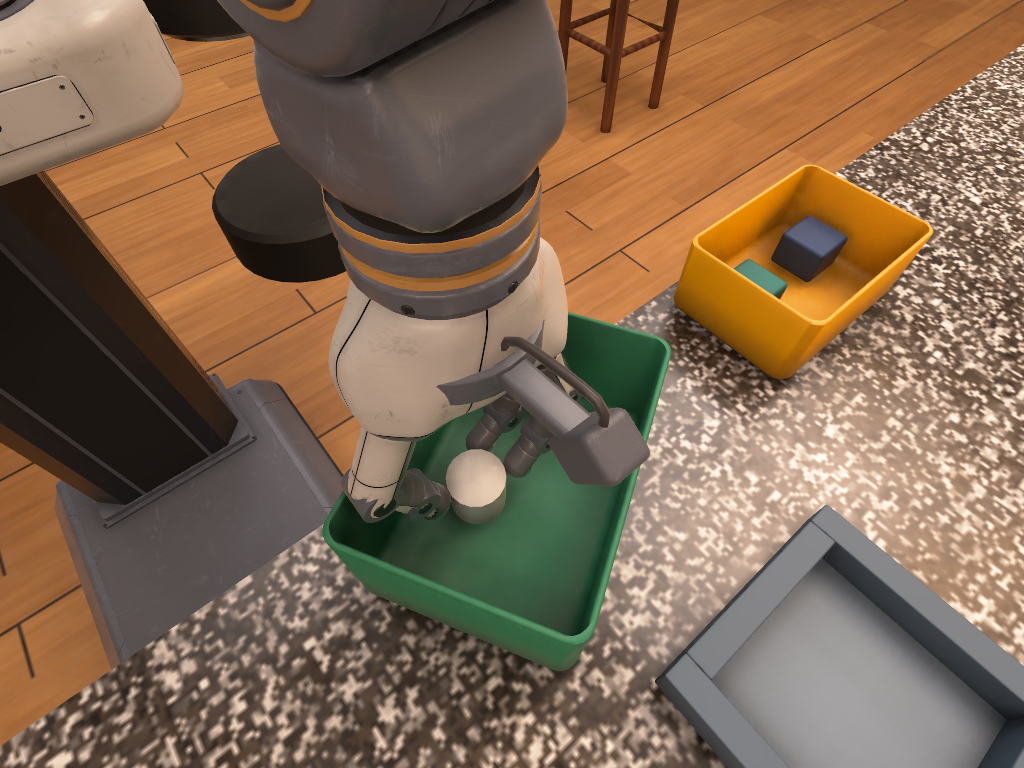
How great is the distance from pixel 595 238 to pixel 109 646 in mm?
1609

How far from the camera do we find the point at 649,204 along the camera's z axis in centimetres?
191.9

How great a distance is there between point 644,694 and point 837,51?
3194 mm

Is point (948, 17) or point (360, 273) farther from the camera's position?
point (948, 17)

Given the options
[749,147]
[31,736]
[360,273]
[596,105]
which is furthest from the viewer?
[596,105]

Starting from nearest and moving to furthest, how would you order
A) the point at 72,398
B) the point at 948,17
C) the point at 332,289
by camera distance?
the point at 72,398 < the point at 332,289 < the point at 948,17

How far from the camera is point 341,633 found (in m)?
0.28

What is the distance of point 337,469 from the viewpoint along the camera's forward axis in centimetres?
114.6

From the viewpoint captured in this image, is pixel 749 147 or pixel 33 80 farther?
pixel 749 147

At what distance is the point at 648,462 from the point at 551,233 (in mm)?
1601

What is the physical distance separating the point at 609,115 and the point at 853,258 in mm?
1942

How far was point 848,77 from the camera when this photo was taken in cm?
240.8

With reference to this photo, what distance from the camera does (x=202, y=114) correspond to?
227.7 cm

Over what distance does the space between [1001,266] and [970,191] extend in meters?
0.10

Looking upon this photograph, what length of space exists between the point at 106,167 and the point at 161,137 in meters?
0.24

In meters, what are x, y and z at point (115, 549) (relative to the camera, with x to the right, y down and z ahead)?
(-0.708, 0.296, 0.974)

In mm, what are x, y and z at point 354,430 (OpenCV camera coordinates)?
(-407, 120, 1408)

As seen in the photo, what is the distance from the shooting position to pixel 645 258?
176.4cm

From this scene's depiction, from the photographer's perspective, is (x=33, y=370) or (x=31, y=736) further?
(x=33, y=370)

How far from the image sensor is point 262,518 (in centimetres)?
100.5

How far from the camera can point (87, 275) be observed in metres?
0.72

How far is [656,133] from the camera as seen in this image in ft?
7.12

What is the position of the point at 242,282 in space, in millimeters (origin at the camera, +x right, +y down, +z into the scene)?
(-848, -319, 1716)
